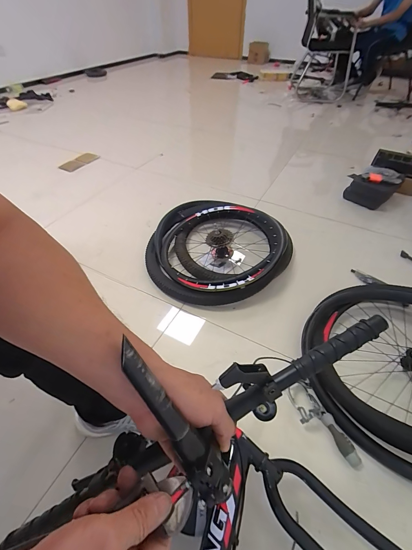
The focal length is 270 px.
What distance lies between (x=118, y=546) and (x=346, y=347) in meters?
0.30

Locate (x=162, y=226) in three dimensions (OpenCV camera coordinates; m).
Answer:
(-0.188, -0.211, 1.150)

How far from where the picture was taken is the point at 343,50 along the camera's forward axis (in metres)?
2.06

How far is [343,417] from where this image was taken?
659 mm

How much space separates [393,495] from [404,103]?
2.50 metres

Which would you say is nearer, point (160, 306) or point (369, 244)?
point (160, 306)

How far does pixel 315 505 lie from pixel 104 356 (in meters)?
0.60

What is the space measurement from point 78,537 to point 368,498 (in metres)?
0.65

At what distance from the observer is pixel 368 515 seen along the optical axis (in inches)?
21.72

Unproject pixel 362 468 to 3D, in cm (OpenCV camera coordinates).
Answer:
(35.4, 43.8, 60.2)

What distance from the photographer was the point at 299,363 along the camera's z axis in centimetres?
33.8

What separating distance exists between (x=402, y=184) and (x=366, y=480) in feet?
4.27

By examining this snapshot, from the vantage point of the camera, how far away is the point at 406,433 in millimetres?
590

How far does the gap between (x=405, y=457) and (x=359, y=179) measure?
1116 mm

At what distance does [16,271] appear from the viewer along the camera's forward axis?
0.24 meters

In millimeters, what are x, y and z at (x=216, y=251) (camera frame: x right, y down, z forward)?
(42, -93, 1039)

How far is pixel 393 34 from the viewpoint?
174.5cm

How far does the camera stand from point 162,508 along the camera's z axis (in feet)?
0.77

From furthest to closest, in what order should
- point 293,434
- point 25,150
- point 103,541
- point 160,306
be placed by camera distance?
point 25,150, point 160,306, point 293,434, point 103,541

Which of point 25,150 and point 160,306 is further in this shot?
point 25,150

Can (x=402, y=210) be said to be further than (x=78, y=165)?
No

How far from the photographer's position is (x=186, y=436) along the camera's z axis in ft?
0.85

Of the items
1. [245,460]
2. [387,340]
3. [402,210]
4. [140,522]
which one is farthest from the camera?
[402,210]
